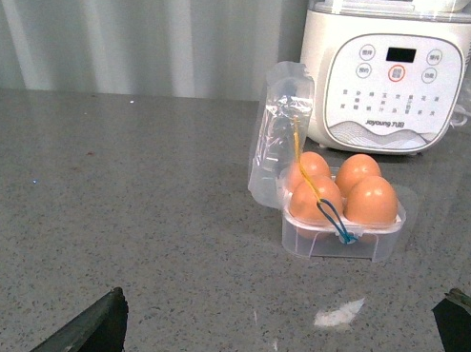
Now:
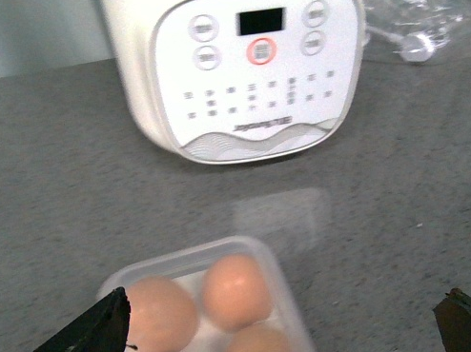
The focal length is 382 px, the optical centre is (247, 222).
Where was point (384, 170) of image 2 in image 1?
[465, 180]
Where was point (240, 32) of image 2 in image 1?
[387, 59]
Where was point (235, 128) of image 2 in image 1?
[367, 122]
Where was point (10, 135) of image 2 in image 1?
[206, 120]
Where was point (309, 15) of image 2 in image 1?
[430, 57]
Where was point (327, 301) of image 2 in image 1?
[412, 221]
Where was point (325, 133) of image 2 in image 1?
[425, 143]
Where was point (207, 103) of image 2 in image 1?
[354, 99]
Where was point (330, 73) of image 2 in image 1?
[436, 98]
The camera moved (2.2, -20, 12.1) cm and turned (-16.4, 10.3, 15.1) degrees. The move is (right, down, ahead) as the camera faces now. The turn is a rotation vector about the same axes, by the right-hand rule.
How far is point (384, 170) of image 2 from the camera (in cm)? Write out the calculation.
Same point in image 1: (465, 180)
Lens distortion: small
With the camera's turn undone = (465, 180) rotated by (16.4, -10.3, -15.1) degrees = (365, 23)
Parallax in y = 23 - 170 = -147 px
Pixels from centre = 23 - 222 = -199 px
Depth = (focal length * move down - pixels from centre * move ahead) / parallax = (382 * (-20) - (-199) * 12.1) / (-147) = (-7640 - (-2407.9)) / (-147) = -5232.1 / (-147) = 35.6 cm
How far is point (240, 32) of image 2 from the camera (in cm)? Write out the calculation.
Same point in image 1: (387, 59)
Lens distortion: small
With the camera's turn undone = (387, 59) rotated by (16.4, -10.3, -15.1) degrees = (264, -110)
Parallax in y = -110 - 32 = -142 px
Pixels from centre = -110 - 222 = -332 px
Depth = (focal length * move down - pixels from centre * move ahead) / parallax = (382 * (-20) - (-332) * 12.1) / (-142) = (-7640 - (-4017.2)) / (-142) = -3622.8 / (-142) = 25.5 cm
